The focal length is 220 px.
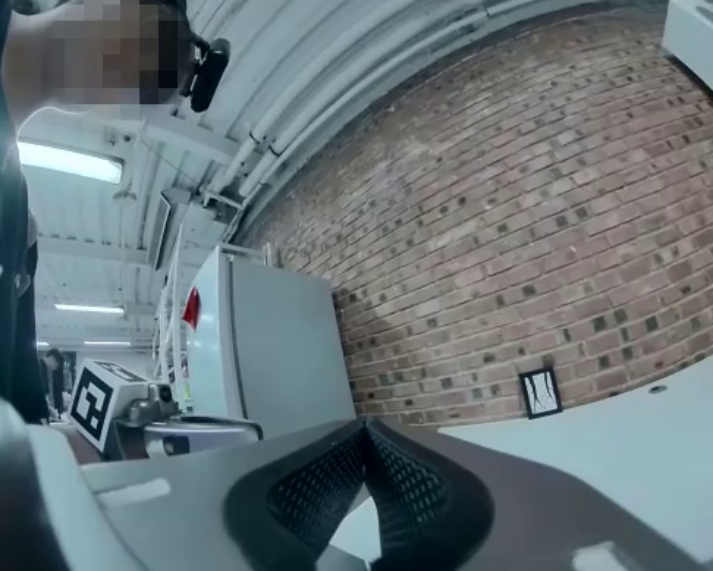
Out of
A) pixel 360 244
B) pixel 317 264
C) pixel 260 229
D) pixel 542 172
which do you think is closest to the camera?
pixel 542 172

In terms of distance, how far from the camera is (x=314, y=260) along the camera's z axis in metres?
1.34

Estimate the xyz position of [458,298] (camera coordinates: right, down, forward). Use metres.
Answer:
(0.377, 0.043, 0.776)

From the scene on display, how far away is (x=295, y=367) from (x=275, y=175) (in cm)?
172.6

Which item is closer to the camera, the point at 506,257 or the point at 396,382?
the point at 506,257

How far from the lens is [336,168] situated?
1.35 metres

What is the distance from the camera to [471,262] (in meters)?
0.77

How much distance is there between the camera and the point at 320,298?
1.03 meters

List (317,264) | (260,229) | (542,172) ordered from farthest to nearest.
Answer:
(260,229) > (317,264) > (542,172)

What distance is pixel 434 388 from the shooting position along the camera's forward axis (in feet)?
2.52

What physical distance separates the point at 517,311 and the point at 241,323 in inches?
36.04

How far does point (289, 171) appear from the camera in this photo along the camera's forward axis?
5.710ft

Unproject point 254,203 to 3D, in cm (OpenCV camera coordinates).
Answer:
(-99.7, -82.2, 206.8)

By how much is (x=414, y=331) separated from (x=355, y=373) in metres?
0.38

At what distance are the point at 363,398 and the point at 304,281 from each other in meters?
0.62

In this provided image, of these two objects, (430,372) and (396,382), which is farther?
(396,382)

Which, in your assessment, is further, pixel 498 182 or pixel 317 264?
pixel 317 264

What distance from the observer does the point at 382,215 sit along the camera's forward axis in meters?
1.06

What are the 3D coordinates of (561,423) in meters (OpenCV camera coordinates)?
(0.577, 0.370, 0.409)

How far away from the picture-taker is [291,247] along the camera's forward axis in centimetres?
154.2

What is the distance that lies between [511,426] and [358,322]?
76.2 centimetres

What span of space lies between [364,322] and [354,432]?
3.129 ft

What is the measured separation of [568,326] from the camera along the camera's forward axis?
524 mm
